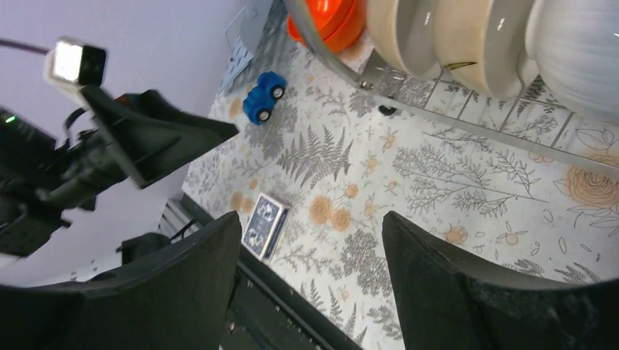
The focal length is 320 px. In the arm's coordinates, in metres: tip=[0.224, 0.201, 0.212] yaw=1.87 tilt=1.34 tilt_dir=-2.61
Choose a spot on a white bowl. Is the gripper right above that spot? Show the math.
White bowl: pixel (572, 27)
Where the gripper would land: (471, 256)
Offset right in the image ≈ 0.112 m
Offset up in the image ≈ 0.093 m
Image right, in the arm's axes = (cos(yaw), sin(yaw)) = (cos(1.87), sin(1.87)) = (-0.295, 0.956)
Image up, in the arm's axes = (-sin(yaw), cos(yaw)) = (-0.956, -0.295)
Move = offset right × image right + offset up × image up = 0.112 × (-0.295, 0.956) + 0.093 × (-0.956, -0.295) = (-0.122, 0.080) m
Goal = tip + move = (0.224, 0.201) + (-0.122, 0.080) = (0.102, 0.281) m
Length of the move = √((-0.122)² + 0.080²) = 0.146 m
Lined up (within 0.02 m)? 0.146 ≥ 0.02, so no
